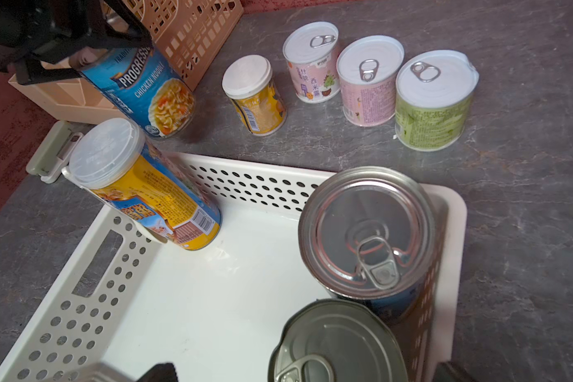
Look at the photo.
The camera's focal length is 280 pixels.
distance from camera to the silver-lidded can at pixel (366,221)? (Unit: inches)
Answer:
7.1 inches.
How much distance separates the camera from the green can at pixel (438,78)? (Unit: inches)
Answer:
11.0 inches.
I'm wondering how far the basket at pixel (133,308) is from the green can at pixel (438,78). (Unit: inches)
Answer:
16.1 inches.
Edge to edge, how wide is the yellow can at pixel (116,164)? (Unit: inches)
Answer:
2.6 inches.
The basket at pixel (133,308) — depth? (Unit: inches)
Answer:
12.9 inches.
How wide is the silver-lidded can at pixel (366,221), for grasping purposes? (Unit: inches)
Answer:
3.4 inches.
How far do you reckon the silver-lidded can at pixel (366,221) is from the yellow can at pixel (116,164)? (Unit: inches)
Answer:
7.9 inches.
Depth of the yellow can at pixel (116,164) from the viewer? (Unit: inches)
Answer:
8.8 inches.
